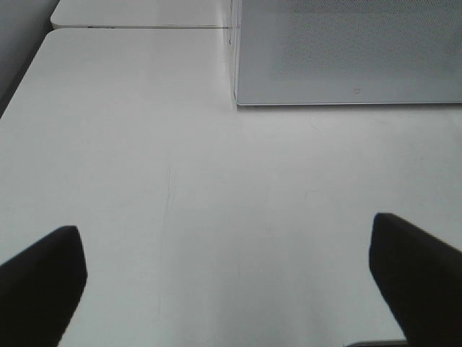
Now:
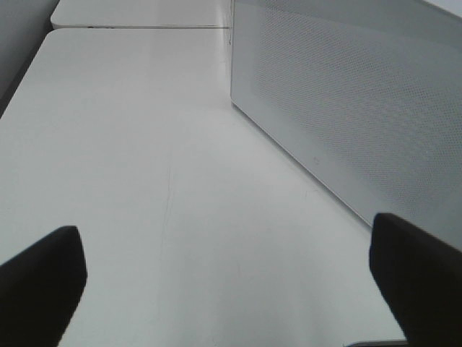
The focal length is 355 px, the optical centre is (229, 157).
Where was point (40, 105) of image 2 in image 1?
[40, 106]
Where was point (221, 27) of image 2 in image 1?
[221, 27]
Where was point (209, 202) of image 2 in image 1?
[210, 203]
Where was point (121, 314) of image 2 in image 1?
[122, 315]
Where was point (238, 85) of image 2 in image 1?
[238, 85]
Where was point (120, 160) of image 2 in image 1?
[121, 160]
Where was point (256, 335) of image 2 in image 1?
[257, 336]
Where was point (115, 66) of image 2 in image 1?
[115, 66]
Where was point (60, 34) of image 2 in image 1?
[60, 34]
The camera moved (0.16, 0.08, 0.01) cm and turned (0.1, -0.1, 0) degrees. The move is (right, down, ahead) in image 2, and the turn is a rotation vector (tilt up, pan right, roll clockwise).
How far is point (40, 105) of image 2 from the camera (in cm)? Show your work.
Match in image 1: (40, 106)
Lens distortion: small
Without the rotation = (40, 106) rotated by (-0.1, 0.1, 0) degrees = (41, 107)
Parallax in y = 107 - 105 = 2 px, too small to triangulate
Estimated depth ≈ 55.1 cm
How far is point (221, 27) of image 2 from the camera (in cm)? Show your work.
Match in image 1: (221, 27)
Lens distortion: small
Without the rotation = (221, 27) rotated by (-0.1, 0.1, 0) degrees = (222, 28)
Parallax in x = 222 - 221 = 1 px, too small to triangulate
Estimated depth ≈ 70.9 cm
